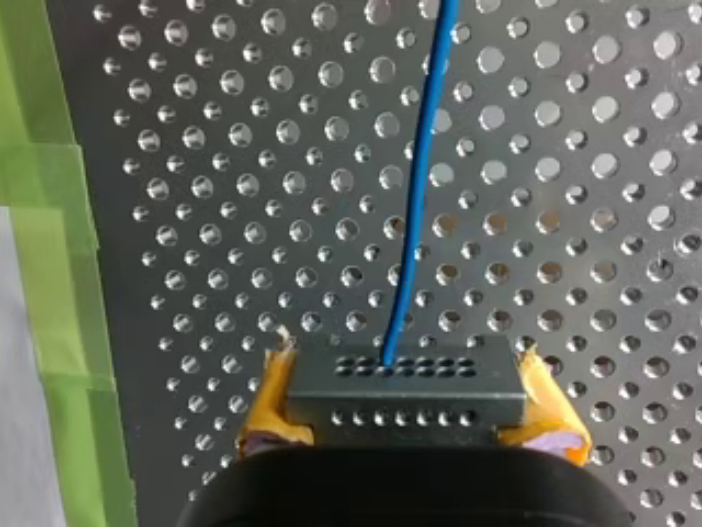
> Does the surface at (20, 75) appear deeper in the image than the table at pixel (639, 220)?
Yes
